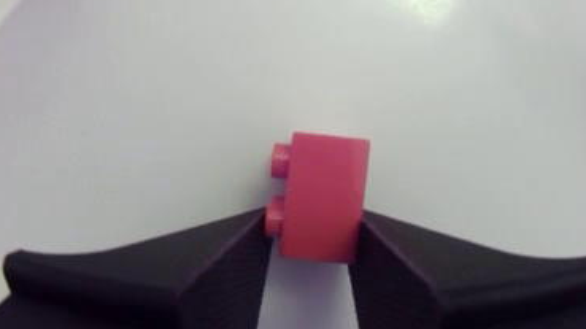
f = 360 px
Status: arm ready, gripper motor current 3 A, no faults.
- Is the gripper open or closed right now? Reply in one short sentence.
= The gripper is closed on a red brick.
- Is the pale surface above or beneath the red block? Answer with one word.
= Beneath
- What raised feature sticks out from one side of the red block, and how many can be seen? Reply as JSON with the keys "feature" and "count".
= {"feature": "studs", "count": 2}
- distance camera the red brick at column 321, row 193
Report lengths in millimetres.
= 96
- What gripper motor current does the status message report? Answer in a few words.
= 3 A
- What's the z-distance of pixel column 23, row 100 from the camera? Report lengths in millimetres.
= 117
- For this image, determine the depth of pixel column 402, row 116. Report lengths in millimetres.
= 117
